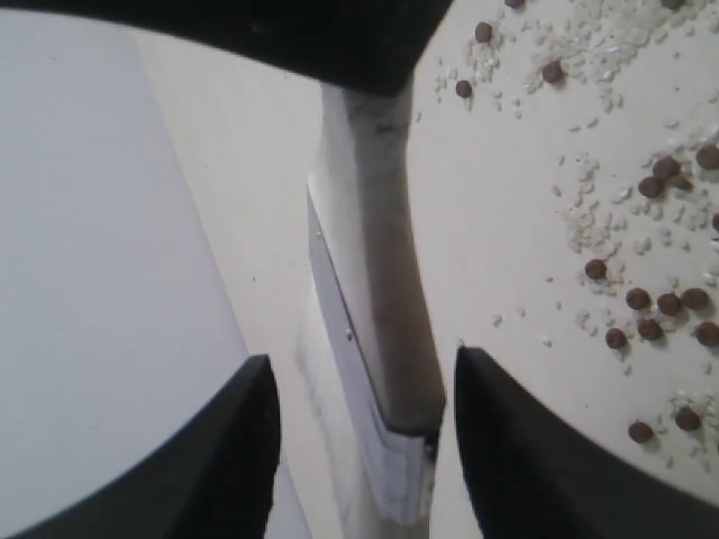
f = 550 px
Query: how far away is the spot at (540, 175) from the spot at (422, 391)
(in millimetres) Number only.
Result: 150
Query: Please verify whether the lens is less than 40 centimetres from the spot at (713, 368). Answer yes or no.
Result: Yes
